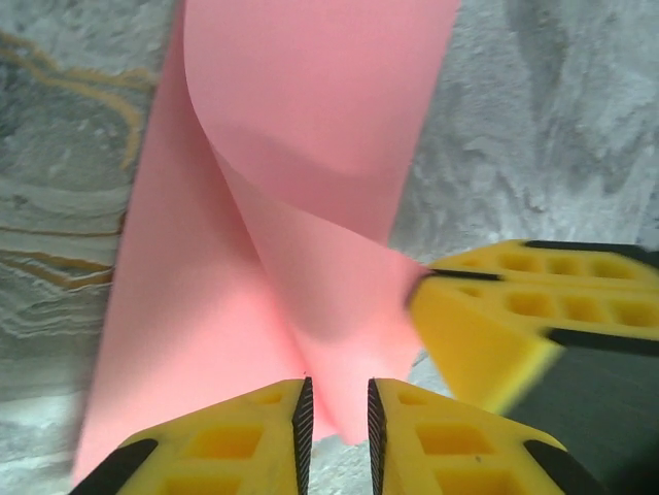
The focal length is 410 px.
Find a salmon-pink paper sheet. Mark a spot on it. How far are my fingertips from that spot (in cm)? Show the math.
Where the fingertips would meet: pixel (340, 400), depth ≈ 9.3 cm
Salmon-pink paper sheet: pixel (257, 277), depth ≈ 12.1 cm
Forward = object depth - fingertip depth = 12.1 - 9.3 = 2.8 cm
Right of the fingertips ≈ -2.4 cm
Down from the fingertips ≈ -2.6 cm
Distance = sqrt(forward^2 + right^2 + down^2) = sqrt(2.8^2 + (-2.4)^2 + (-2.6)^2) = 4.5 cm
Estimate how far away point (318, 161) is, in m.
0.124
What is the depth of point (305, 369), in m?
0.145
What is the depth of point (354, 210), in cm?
14.2
